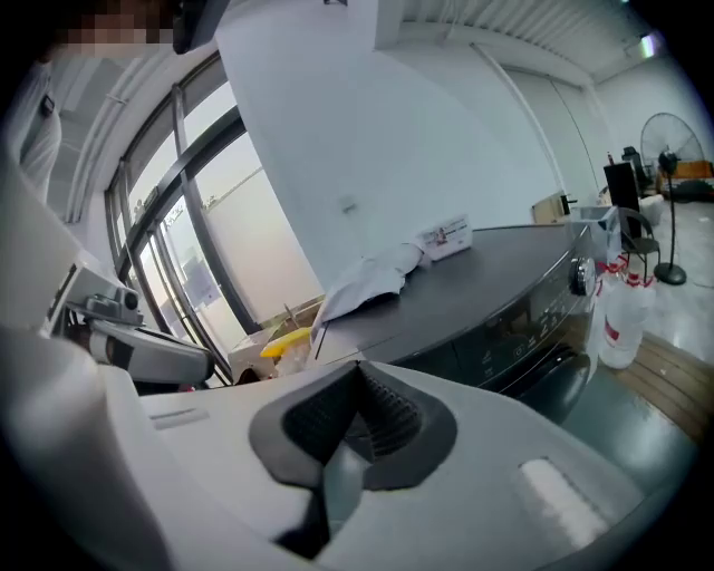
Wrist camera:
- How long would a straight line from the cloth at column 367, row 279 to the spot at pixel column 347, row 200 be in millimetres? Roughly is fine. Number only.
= 761
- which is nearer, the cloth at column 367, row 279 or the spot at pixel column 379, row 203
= cloth at column 367, row 279
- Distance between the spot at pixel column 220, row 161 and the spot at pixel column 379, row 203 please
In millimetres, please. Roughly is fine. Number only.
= 1650
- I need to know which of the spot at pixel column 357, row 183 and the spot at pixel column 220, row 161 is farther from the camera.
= spot at pixel column 220, row 161
